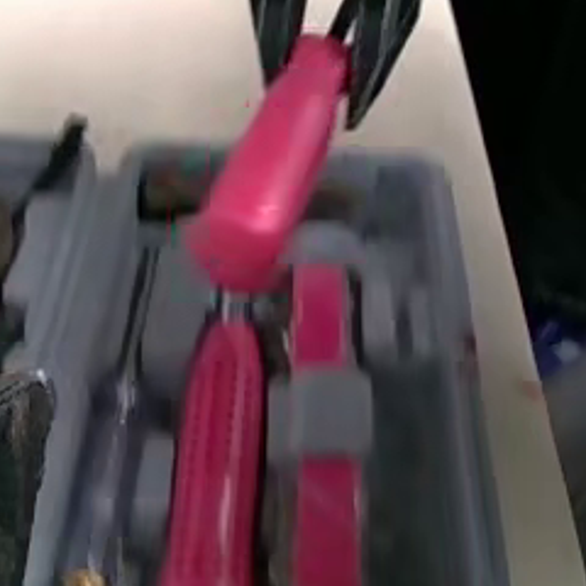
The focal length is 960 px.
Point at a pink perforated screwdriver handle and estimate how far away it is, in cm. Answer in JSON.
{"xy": [257, 198], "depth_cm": 19.8}
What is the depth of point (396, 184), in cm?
34.2
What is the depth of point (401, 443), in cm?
26.1
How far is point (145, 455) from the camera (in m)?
0.26
